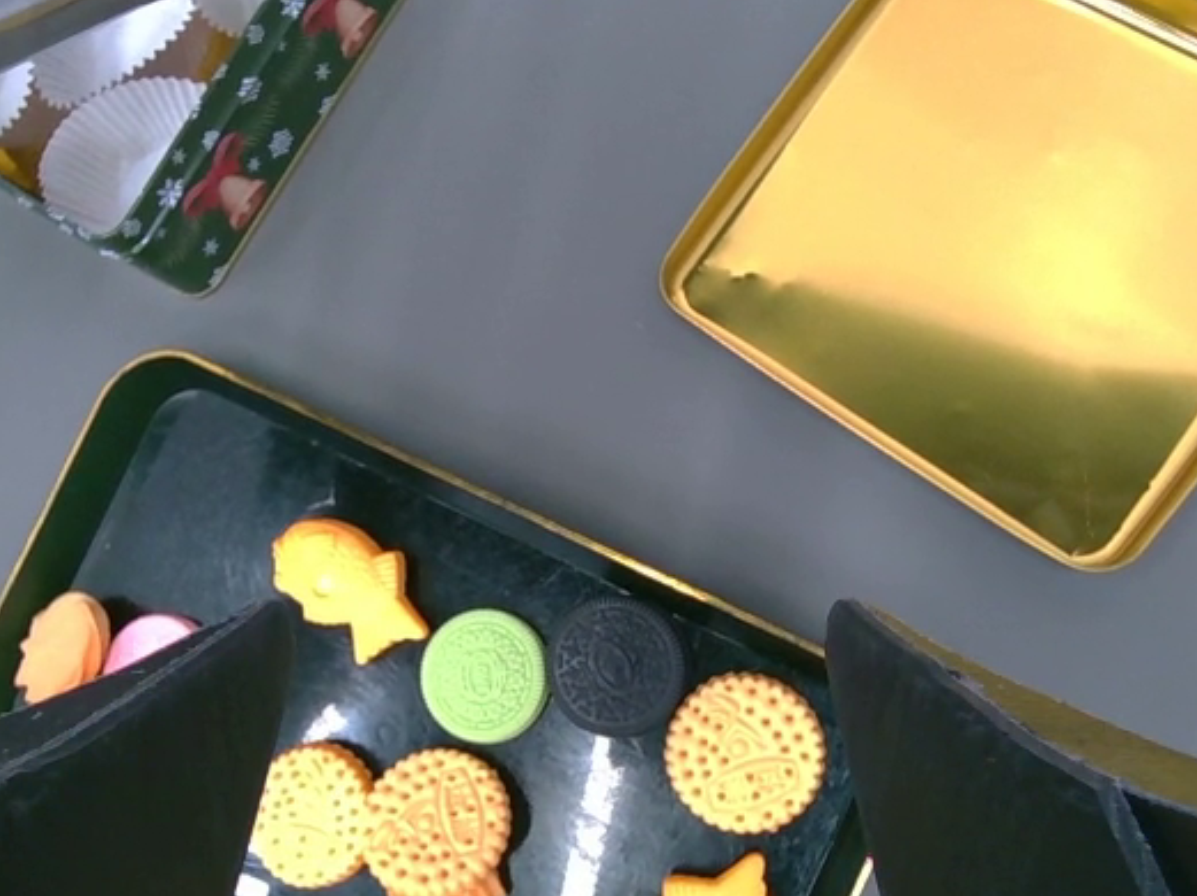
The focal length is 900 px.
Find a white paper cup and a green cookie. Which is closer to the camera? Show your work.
White paper cup: pixel (102, 157), depth ≈ 34.6 cm
Green cookie: pixel (483, 688), depth ≈ 30.2 cm
Comparison: 30.2 < 34.6
Closer: green cookie
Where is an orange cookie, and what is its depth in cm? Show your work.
Location: (745, 743)
Endpoints: (683, 703), (807, 802)
Size in the image = sqrt((807 - 683)^2 + (802 - 703)^2) = 159 px
True size ≈ 4.7 cm
Distance = focal length * true size / size in the image = 900 * 4.7 / 159 = 26.6 cm
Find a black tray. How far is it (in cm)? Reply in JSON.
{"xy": [194, 467], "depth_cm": 34.9}
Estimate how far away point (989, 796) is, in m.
0.093
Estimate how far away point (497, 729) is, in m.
0.298
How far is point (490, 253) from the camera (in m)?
0.339
